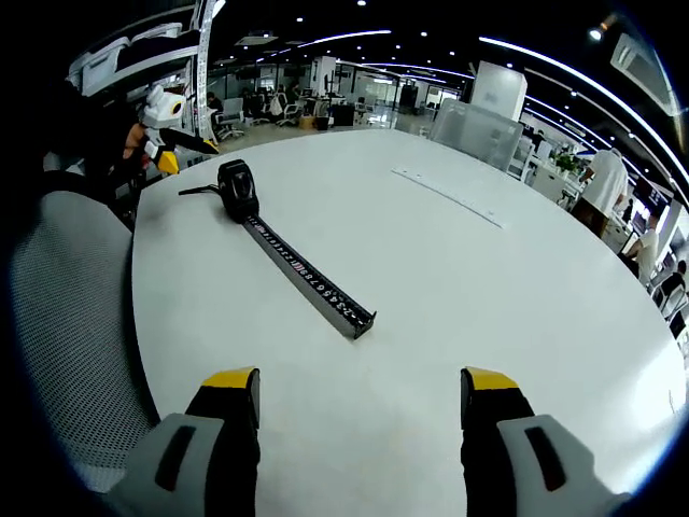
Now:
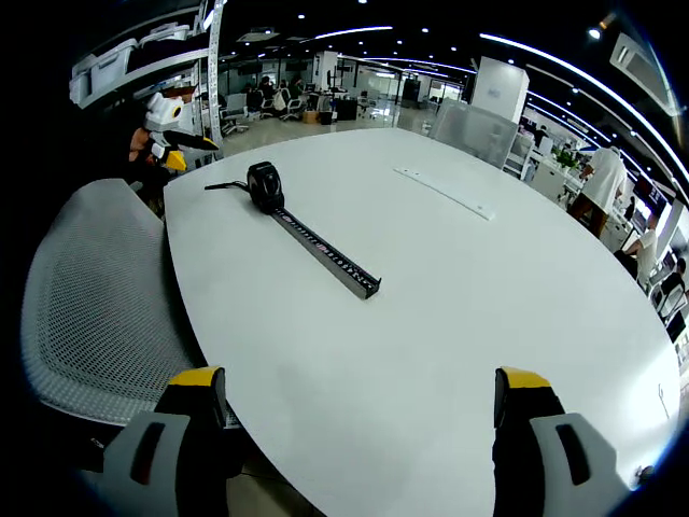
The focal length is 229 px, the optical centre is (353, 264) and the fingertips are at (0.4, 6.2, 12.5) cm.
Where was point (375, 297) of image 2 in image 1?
[366, 337]
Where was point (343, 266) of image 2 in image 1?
[325, 293]
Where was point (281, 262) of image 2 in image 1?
[247, 285]
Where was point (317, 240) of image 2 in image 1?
[293, 257]
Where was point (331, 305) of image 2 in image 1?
[306, 347]
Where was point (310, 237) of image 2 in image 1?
[285, 252]
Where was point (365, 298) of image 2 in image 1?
[353, 338]
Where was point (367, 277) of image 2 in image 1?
[357, 309]
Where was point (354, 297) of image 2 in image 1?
[339, 336]
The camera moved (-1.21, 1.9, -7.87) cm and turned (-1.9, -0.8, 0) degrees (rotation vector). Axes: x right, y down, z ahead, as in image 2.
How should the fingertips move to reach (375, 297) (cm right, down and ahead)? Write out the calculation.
Same point in image 1: (366, 337)
Lens distortion: small
Without the rotation = (366, 337) rotated by (1.9, 0.8, 0) degrees = (369, 329)
Parallax in y = 329 - 297 = 32 px
Pixels from centre = 329 - 264 = 65 px
Depth = (focal length * move down - pixels from centre * move ahead) / parallax = (229 * 1.9 - 65 * (-7.87)) / 32 = (435.1 - (-511.55)) / 32 = 946.65 / 32 = 29.6 cm
Right of the camera = (x - centre x) * depth / focal length = (375 - 353) * 29.6 / 229 = 2.8 cm
Down from the camera = (y - centre y) * depth / focal length = (297 - 264) * 29.6 / 229 = 4.3 cm
From the fingertips = (right, down, depth) - fingertips = (2.8, 4.3, 29.6) - (0.4, 6.2, 12.5) = (2.4, -1.9, 17.1) cm
Would the fingertips close on that exact spot? no
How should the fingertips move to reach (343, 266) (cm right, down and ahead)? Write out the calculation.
Same point in image 1: (325, 293)
Lens distortion: small
Without the rotation = (325, 293) rotated by (1.9, 0.8, 0) degrees = (328, 285)
Parallax in y = 285 - 266 = 19 px
Pixels from centre = 285 - 264 = 21 px
Depth = (focal length * move down - pixels from centre * move ahead) / parallax = (229 * 1.9 - 21 * (-7.87)) / 19 = (435.1 - (-165.27)) / 19 = 600.37 / 19 = 31.6 cm
Right of the camera = (x - centre x) * depth / focal length = (343 - 353) * 31.6 / 229 = -1.4 cm
Down from the camera = (y - centre y) * depth / focal length = (266 - 264) * 31.6 / 229 = 0.3 cm
From the fingertips = (right, down, depth) - fingertips = (-1.4, 0.3, 31.6) - (0.4, 6.2, 12.5) = (-1.8, -5.9, 19.1) cm
Would the fingertips close on that exact spot? no
